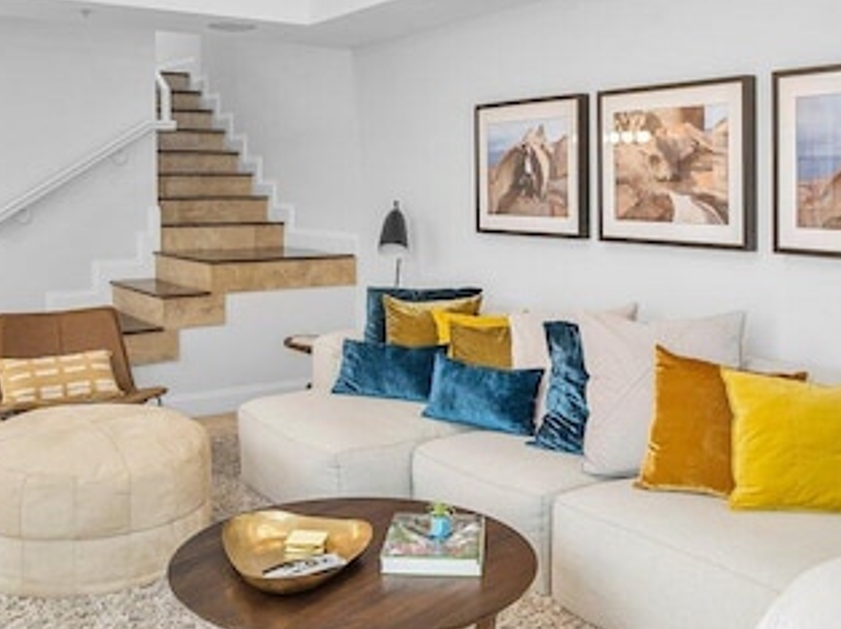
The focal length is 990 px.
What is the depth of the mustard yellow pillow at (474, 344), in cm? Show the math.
Opposite edges: (444, 340), (512, 340)
True size: about 28.3 cm
Size in the image = 512 - 444 = 68 px
Depth = focal length * true size / size in the image = 990 * 28.3 / 68 = 412.0 cm
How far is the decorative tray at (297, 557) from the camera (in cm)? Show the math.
Opposite edges: (221, 539), (372, 539)
True size: about 38.1 cm
Size in the image = 372 - 221 = 151 px
Depth = focal length * true size / size in the image = 990 * 38.1 / 151 = 249.8 cm
